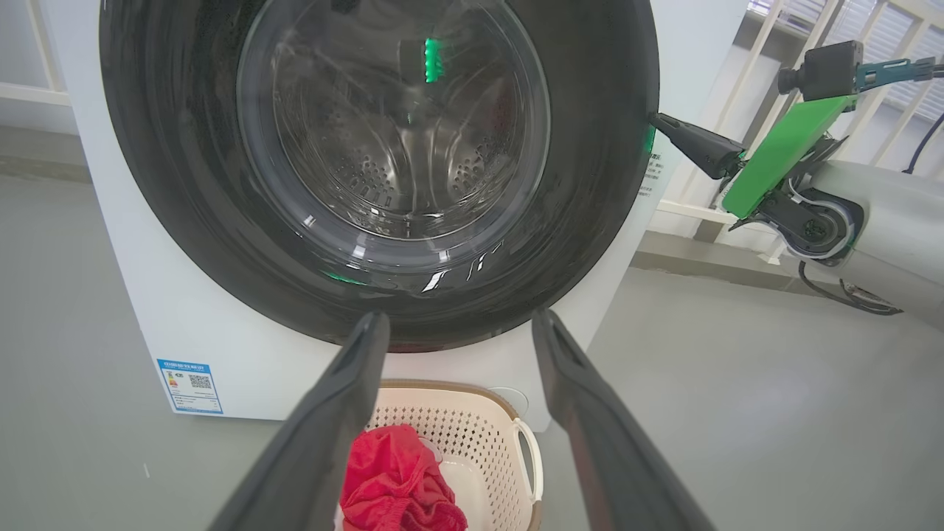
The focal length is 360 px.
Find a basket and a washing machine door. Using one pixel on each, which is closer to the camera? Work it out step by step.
Basket: pixel (472, 395), depth ≈ 49.8 cm
Washing machine door: pixel (597, 184), depth ≈ 33.6 cm
Compare the depths: 33.6 < 49.8
Answer: washing machine door
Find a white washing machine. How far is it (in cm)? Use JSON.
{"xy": [184, 309], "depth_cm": 39.8}
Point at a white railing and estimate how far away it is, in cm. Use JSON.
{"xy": [752, 59], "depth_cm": 112.4}
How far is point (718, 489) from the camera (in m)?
0.58
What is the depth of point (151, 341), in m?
0.42
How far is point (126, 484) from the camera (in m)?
0.42
